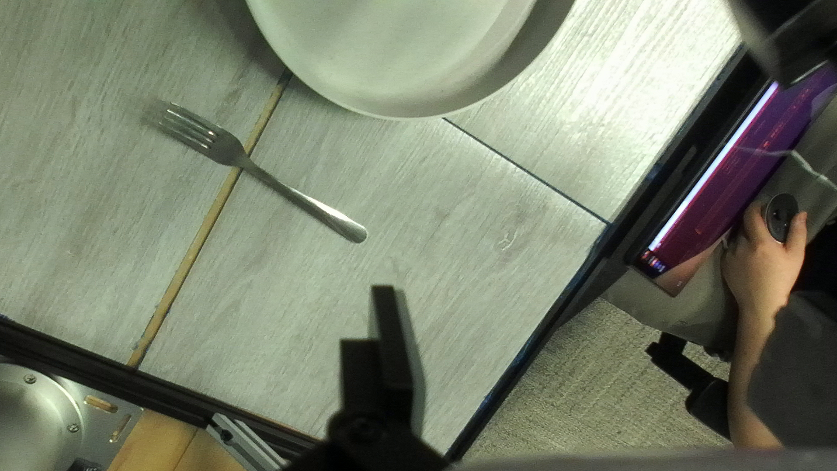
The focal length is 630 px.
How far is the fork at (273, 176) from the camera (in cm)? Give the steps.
Actual size: about 17.8 cm
Endpoints: (163, 112), (366, 231)
Apparent size = sqrt((366 - 163)^2 + (231 - 112)^2) = 235 px
Distance from the camera = focal length * actual size / apparent size = 630 * 17.8 / 235 = 47.7 cm
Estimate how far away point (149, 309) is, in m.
0.503
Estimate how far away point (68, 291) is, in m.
0.485
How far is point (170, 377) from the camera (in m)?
0.531
